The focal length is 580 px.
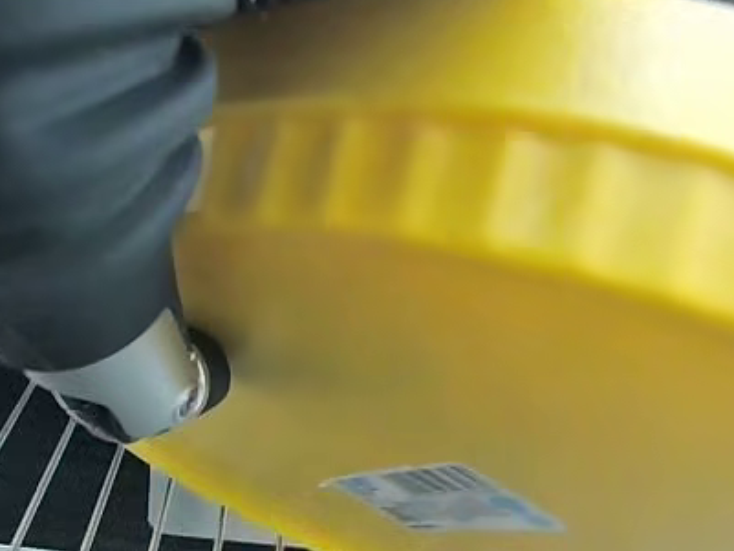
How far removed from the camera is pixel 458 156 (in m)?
0.071

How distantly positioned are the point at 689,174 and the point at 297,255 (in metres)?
0.051

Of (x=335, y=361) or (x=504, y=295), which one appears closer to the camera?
(x=504, y=295)

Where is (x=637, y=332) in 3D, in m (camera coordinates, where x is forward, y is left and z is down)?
(0.081, -0.036, 0.008)

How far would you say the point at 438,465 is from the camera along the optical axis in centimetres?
14.7

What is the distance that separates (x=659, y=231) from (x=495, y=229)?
1.8 cm

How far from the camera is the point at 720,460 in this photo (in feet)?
0.357

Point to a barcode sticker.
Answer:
(440,498)

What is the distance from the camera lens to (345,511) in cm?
19.1

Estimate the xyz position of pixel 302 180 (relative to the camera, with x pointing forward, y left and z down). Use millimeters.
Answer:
(76, 9, -13)

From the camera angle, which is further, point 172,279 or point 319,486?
point 319,486

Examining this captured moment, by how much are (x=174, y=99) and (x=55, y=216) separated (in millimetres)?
17

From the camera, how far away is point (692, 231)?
2.69 inches

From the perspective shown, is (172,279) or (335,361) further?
(335,361)

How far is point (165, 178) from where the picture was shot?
67mm

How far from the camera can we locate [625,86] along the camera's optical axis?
6.9cm

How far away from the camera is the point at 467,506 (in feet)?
0.547

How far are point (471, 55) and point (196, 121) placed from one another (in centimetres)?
3.5
